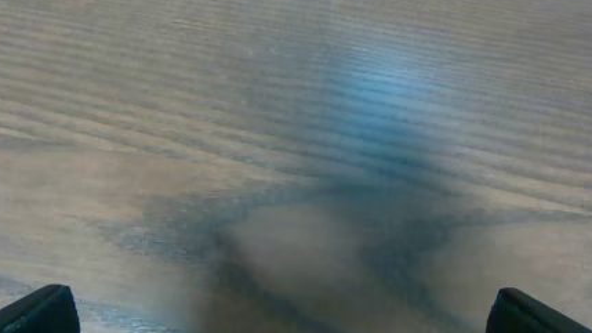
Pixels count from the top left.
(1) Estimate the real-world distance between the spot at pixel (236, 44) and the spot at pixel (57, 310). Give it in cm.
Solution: roughly 17.6 cm
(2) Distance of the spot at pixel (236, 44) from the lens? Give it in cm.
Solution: I'd estimate 23.7 cm.
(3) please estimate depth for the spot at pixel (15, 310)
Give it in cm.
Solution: The spot at pixel (15, 310) sits about 7.7 cm away.
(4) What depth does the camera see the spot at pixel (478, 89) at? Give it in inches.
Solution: Approximately 9.3 in.
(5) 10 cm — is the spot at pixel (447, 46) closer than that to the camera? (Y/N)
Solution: N.
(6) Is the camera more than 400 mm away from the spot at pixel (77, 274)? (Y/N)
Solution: N.
